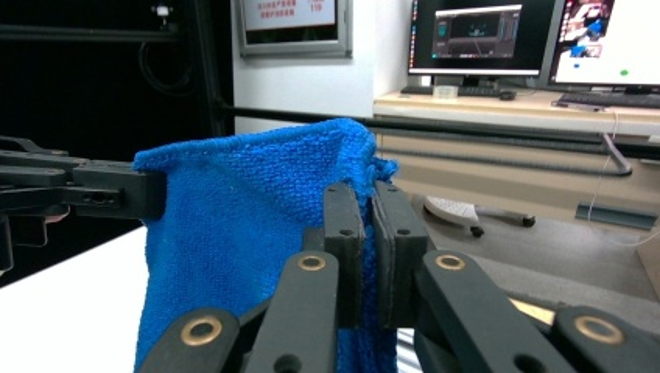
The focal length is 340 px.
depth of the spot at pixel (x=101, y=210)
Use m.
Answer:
0.163 metres
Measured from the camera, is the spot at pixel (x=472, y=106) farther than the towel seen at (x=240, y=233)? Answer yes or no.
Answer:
yes
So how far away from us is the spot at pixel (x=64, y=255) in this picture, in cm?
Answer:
143.2 centimetres
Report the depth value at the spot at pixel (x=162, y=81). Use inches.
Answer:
59.9 inches
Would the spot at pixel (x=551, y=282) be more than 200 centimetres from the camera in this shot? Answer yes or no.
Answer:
no
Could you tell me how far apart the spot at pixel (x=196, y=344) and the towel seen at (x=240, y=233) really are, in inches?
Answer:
4.1 inches
